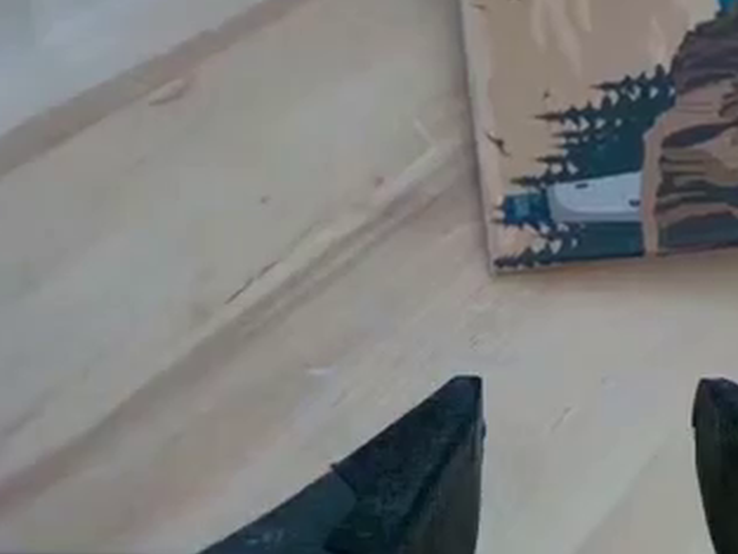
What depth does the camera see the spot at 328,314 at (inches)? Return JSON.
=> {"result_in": 10.1}
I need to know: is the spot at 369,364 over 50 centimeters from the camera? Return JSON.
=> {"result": false}
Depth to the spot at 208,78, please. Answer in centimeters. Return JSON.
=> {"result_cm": 30.4}
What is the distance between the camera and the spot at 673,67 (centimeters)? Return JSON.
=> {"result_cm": 28.5}
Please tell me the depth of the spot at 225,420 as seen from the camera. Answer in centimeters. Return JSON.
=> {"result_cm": 23.7}
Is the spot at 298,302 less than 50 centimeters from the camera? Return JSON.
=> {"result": true}
